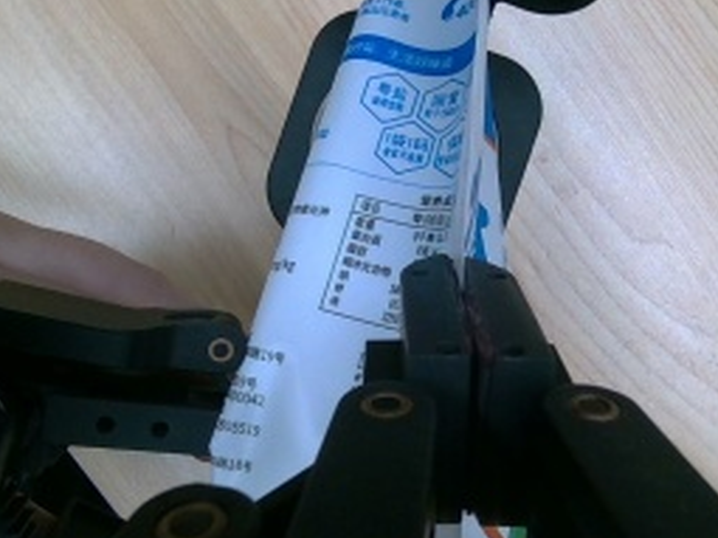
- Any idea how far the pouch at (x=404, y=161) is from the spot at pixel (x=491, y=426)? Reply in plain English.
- As the crow flies, the pouch at (x=404, y=161) to the spot at pixel (x=491, y=426) is 8.3 centimetres.
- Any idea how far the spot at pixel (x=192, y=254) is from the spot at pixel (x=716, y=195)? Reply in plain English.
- As the crow flies, the spot at pixel (x=192, y=254) to the spot at pixel (x=716, y=195) is 23.1 centimetres.
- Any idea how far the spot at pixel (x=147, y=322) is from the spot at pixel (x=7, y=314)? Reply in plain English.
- As the crow flies, the spot at pixel (x=147, y=322) to the spot at pixel (x=7, y=314) is 2.5 centimetres.
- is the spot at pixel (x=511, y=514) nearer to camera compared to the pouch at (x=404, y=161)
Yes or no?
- Yes.
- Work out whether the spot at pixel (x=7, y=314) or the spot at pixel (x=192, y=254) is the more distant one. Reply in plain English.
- Of the spot at pixel (x=7, y=314) and the spot at pixel (x=192, y=254), the camera is farther from the spot at pixel (x=192, y=254).
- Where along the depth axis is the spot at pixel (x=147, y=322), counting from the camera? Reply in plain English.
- The spot at pixel (x=147, y=322) has a depth from the camera of 12.6 centimetres.
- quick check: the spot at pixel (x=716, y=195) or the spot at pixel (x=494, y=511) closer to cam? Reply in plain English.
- Of the spot at pixel (x=716, y=195) and the spot at pixel (x=494, y=511), nearest the camera position is the spot at pixel (x=494, y=511).
